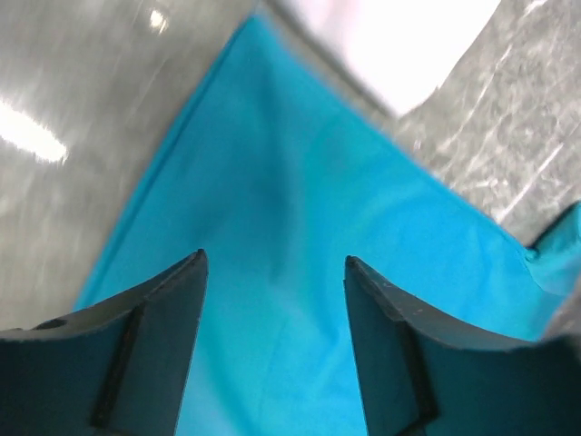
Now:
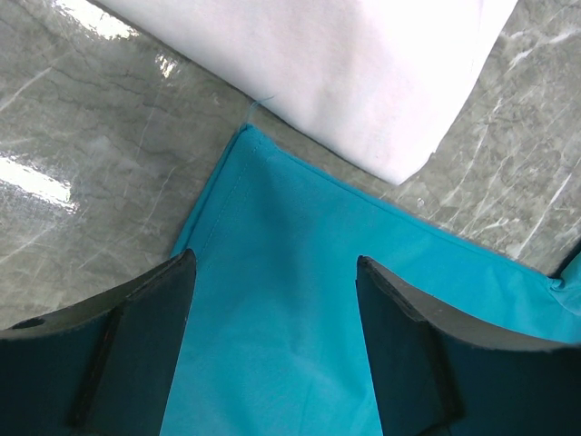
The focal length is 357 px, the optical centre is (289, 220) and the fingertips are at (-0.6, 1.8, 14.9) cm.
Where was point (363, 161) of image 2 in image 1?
[366, 85]
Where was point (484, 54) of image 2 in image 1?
out of view
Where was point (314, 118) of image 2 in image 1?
[323, 22]
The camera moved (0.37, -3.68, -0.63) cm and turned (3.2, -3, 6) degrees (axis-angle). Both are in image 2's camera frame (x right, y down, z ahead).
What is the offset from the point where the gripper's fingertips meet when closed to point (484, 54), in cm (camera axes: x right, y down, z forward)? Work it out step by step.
In image 1: out of view, so can't triangulate
Depth by eye ≈ 20.4 cm
Right of the camera ≈ 11.3 cm
Down from the camera ≈ -9.6 cm
Offset = (right, down, depth) - fingertips = (11.3, -9.6, 20.4) - (-0.6, 1.8, 14.9) = (11.9, -11.4, 5.5) cm
Between the fingers? no
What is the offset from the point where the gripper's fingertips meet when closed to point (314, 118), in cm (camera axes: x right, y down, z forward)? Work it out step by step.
In image 1: (323, 22)
Lens distortion: small
Corrected for the turn = (323, 22) rotated by (-3.2, 3, -6) degrees = (321, 43)
Shift in y = 43 - 118 = -75 px
Pixels from centre = 43 - 220 = -177 px
Depth = (focal length · move down - pixels from centre · move ahead) / shift = (357 · (-3.68) - (-177) · (-0.63)) / (-75) = (-1313.76 - 111.51) / (-75) = -1425.27 / (-75) = 19.0 cm
Right of the camera = (x - centre x) · depth / focal length = (314 - 289) · 19.0 / 357 = 1.3 cm
Down from the camera = (y - centre y) · depth / focal length = (118 - 220) · 19.0 / 357 = -5.4 cm
Offset = (right, down, depth) - fingertips = (1.3, -5.4, 19.0) - (-0.6, 1.8, 14.9) = (1.9, -7.2, 4.1) cm
Between the fingers? no
